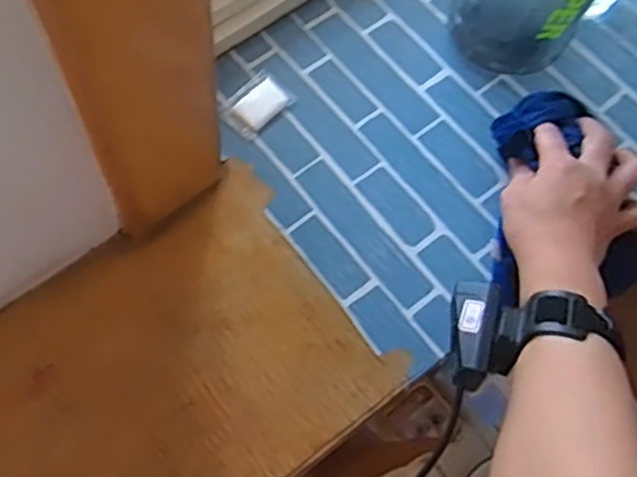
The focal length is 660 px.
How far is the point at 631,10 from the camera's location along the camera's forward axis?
2.193 ft

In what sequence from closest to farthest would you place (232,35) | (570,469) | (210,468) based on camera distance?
(570,469) < (210,468) < (232,35)

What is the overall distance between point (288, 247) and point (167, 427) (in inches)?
6.75

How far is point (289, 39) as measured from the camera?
2.047ft

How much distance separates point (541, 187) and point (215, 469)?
1.057 ft

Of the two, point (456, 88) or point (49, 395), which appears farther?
point (456, 88)

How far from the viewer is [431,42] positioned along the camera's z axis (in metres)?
0.642

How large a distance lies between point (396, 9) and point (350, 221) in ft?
0.744

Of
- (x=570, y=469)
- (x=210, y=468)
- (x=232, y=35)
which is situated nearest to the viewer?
(x=570, y=469)

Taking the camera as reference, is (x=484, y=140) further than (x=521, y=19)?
Yes

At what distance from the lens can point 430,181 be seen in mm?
592

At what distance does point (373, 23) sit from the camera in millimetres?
641

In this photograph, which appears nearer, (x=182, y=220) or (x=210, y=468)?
(x=210, y=468)

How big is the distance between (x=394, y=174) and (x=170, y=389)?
0.260 metres

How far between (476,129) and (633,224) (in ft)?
0.471

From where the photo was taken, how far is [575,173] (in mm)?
537

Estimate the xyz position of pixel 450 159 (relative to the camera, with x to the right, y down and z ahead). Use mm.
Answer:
(112, -70, 604)

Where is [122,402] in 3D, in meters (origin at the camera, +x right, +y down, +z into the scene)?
(-0.150, 0.125, 0.498)

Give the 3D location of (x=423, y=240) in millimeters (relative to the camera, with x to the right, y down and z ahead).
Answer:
(83, 0, 571)

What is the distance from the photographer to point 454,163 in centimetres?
60.3

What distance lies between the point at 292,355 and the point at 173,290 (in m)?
0.107

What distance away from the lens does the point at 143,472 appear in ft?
1.586

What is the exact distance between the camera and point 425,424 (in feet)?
2.992
